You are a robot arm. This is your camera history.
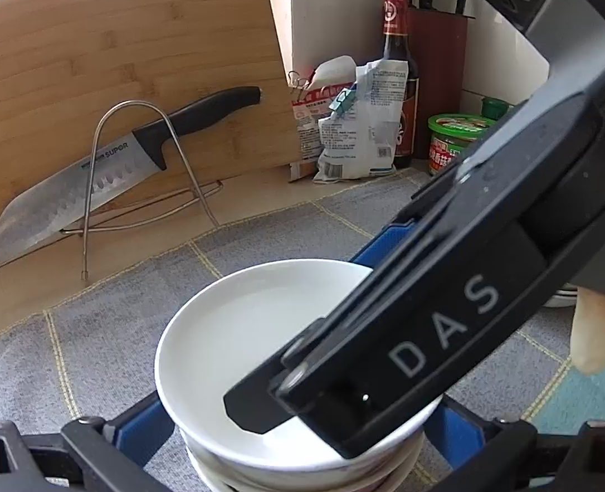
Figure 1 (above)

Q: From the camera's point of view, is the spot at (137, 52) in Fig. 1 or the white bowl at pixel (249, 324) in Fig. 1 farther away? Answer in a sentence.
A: The spot at (137, 52) in Fig. 1 is the more distant one.
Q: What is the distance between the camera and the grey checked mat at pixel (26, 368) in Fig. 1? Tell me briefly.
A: About 26 centimeters.
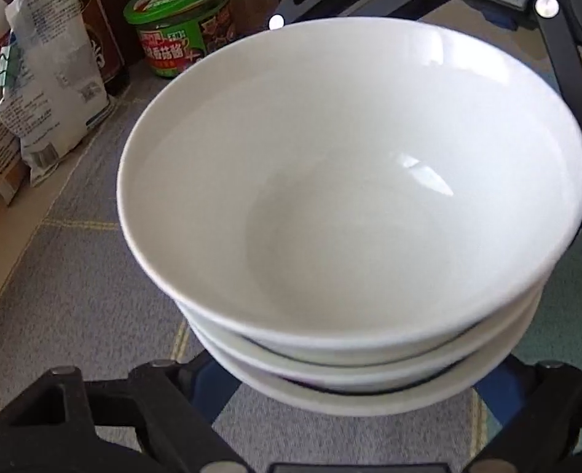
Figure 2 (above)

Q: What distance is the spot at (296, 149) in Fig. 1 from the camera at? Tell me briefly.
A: 45 centimeters, roughly.
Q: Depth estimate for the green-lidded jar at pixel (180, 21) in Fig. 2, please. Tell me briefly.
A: I'd say 37 centimeters.
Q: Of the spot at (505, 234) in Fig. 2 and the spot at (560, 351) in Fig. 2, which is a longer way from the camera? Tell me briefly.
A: The spot at (560, 351) in Fig. 2 is further.
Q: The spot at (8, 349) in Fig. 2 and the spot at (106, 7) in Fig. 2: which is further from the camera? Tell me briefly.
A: The spot at (106, 7) in Fig. 2 sits farther back.
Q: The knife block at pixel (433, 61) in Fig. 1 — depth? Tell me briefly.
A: Maybe 53 centimeters.
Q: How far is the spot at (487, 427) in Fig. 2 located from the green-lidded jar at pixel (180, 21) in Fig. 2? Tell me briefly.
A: Close to 39 centimeters.
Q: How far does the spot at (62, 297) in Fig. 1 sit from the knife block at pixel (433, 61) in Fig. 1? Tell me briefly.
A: Somewhere around 55 centimeters.
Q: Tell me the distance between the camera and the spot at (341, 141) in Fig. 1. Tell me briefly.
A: Estimated at 50 centimeters.
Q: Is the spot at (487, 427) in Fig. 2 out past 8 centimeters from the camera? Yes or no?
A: Yes
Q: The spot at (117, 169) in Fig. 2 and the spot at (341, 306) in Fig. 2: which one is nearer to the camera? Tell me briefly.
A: The spot at (341, 306) in Fig. 2 is closer.
